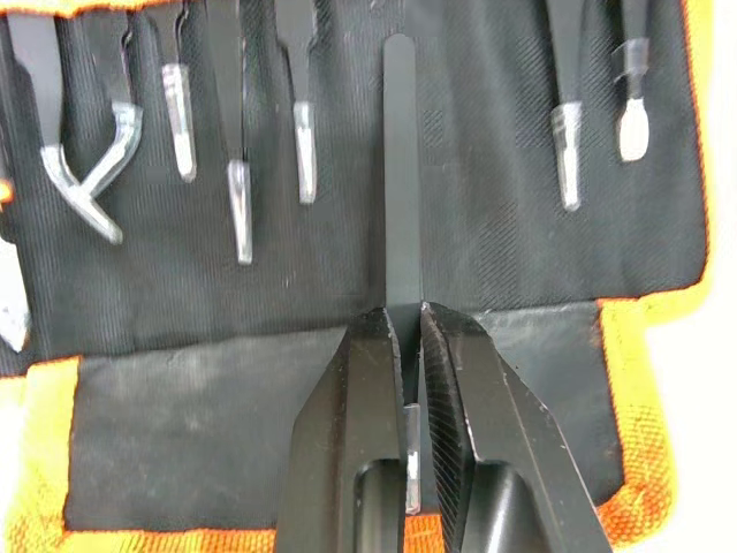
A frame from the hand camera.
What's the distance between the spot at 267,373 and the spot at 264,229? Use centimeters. about 3.8 centimeters
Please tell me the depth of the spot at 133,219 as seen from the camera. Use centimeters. about 11.6 centimeters
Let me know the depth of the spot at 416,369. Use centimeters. about 9.8 centimeters
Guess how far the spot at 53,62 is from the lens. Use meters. about 0.109 meters
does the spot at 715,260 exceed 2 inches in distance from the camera yes
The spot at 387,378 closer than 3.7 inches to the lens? yes
